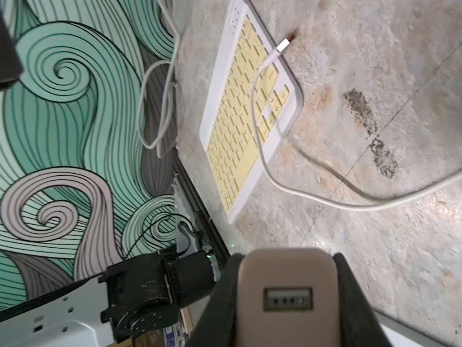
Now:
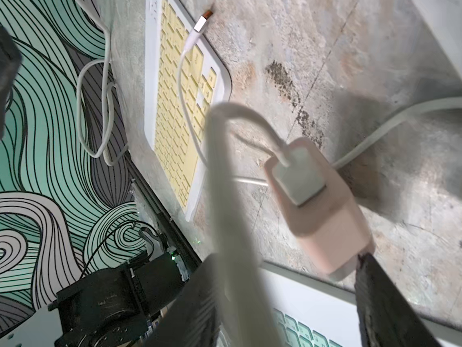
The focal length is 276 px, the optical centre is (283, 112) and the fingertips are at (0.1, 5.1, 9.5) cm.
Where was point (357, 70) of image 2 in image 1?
[446, 111]
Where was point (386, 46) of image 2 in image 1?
out of view
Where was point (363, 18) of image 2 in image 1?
[460, 64]
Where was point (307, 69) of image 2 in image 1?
[390, 101]
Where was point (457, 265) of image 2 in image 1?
out of view
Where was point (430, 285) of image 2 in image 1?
out of view
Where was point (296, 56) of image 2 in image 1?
[380, 88]
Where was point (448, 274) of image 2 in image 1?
out of view
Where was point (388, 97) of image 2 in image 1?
out of view
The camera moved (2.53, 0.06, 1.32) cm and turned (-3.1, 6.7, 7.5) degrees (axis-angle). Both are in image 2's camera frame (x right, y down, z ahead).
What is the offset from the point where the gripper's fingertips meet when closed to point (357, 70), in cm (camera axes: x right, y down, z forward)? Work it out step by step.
In image 1: (446, 111)
Lens distortion: small
With the camera's turn undone = (446, 111) rotated by (3.1, -6.7, -7.5) degrees = (403, 78)
Shift in x = 403 - 357 = 46 px
Pixels from centre = 403 - 283 = 120 px
Depth = (focal length * move right - pixels from centre * move ahead) / shift = (276 * 2.53 - 120 * 1.32) / 46 = (698.28 - 158.4) / 46 = 539.88 / 46 = 11.7 cm
Right of the camera = (x - centre x) * depth / focal length = (357 - 283) * 11.7 / 276 = 3.1 cm
Down from the camera = (y - centre y) * depth / focal length = (70 - 112) * 11.7 / 276 = -1.8 cm
From the fingertips = (right, down, depth) - fingertips = (3.1, -1.8, 11.7) - (0.1, 5.1, 9.5) = (3.0, -6.9, 2.2) cm
If I closed now, would that point be between the fingertips? no
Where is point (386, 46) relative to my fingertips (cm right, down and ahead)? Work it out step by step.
In image 1: out of view, so can't triangulate
Estimated depth ≈ 10.3 cm
Right of the camera ≈ 3.8 cm
Down from the camera ≈ -2.3 cm
From the fingertips = (right, down, depth) - fingertips = (3.8, -2.3, 10.3) - (0.1, 5.1, 9.5) = (3.7, -7.4, 0.8) cm
If I closed now, would that point be between the fingertips? no
